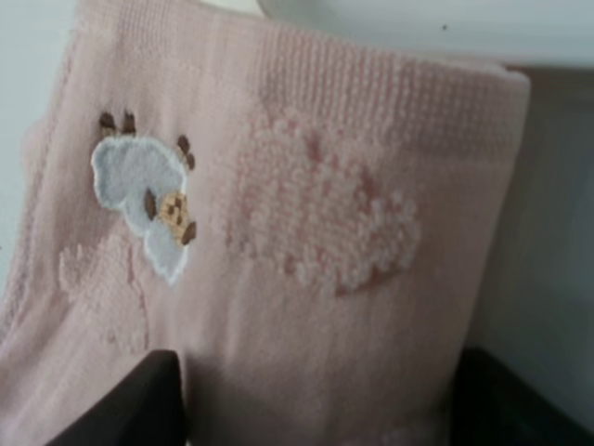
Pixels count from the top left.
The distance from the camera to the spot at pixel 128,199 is 0.134 meters.
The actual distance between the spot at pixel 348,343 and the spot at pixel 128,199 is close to 0.070 meters.
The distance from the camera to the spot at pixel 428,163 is 0.085 meters.
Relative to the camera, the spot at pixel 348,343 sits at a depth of 0.089 meters.
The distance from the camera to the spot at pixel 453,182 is 0.087 meters.
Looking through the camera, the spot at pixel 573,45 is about 0.097 meters away.
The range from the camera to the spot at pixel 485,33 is 0.106 meters.
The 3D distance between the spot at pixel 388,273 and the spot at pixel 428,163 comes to 0.018 meters.
